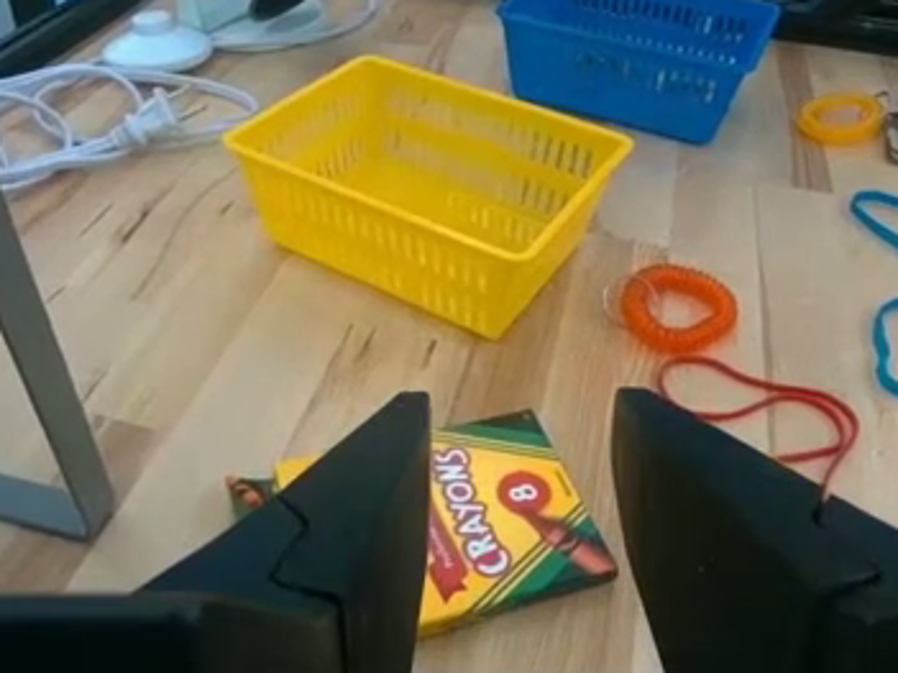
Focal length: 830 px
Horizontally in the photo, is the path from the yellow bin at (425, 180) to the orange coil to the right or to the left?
right
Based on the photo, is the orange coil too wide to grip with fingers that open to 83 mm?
no
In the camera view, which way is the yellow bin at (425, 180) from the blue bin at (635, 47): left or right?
left
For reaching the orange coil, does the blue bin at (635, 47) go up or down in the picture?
down
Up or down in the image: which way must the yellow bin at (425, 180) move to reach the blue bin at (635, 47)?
up
